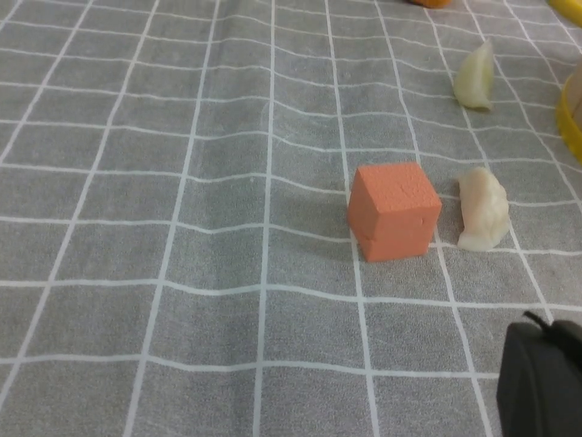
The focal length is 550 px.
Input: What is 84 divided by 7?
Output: It's 12.
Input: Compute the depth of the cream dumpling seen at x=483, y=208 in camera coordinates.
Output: About 309 mm from the camera.
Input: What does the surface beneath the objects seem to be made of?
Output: It seems to be made of woven fabric, with slight wrinkles in it.
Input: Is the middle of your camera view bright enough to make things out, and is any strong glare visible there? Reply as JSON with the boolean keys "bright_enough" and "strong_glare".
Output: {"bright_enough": true, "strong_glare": false}
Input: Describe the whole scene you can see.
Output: A grey cloth with a pale grid pattern fills most of the view, with an orange block and two small pale, curved items resting on it to the right of centre. Partly visible yellow and orange things sit along the top and right edges. A dark shape, probably part of my gripper, shows in the lower right corner.
